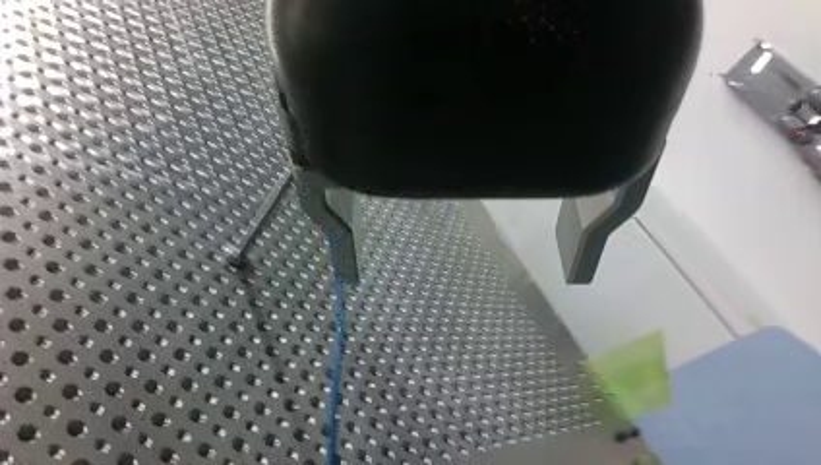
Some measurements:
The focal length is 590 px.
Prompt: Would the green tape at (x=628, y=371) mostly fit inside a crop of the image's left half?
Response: no

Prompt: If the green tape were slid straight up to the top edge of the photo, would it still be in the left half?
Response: no

